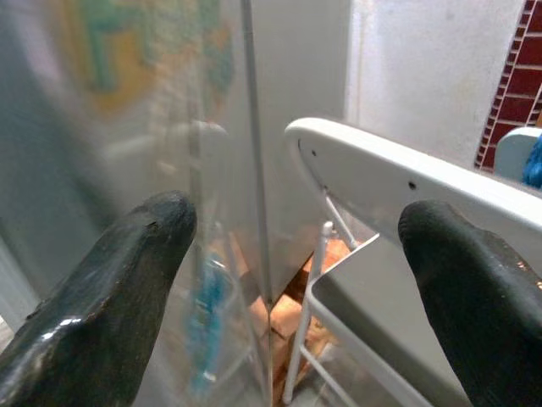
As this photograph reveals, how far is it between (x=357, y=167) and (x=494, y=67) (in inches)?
21.18

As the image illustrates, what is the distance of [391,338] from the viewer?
0.535 meters

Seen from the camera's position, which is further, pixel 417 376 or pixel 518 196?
pixel 417 376

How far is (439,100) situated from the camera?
771 millimetres

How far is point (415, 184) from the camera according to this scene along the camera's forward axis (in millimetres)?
278

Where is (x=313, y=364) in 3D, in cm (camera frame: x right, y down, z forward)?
(9.4, 36.2, 74.7)

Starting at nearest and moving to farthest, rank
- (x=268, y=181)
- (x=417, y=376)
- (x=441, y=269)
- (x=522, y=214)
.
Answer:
(x=441, y=269) < (x=522, y=214) < (x=417, y=376) < (x=268, y=181)

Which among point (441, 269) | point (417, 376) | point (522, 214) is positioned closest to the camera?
point (441, 269)

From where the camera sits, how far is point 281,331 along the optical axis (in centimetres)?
82.7

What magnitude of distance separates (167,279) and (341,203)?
0.404 metres

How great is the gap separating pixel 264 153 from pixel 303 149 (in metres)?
0.237

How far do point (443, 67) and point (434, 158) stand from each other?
0.596 meters

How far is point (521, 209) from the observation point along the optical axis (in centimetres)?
21.2

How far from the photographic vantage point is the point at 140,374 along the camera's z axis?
73 mm

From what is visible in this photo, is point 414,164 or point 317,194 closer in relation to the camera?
point 414,164

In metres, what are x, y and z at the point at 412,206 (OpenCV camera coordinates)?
(0.040, 0.002, 0.097)

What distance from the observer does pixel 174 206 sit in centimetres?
8.7

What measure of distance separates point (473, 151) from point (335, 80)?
35.7 centimetres

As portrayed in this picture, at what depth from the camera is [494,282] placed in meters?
0.064

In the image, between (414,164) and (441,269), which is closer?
(441,269)

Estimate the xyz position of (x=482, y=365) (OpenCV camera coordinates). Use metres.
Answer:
(0.043, 0.034, 0.069)

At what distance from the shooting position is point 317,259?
26.29 inches

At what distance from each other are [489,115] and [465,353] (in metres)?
0.784
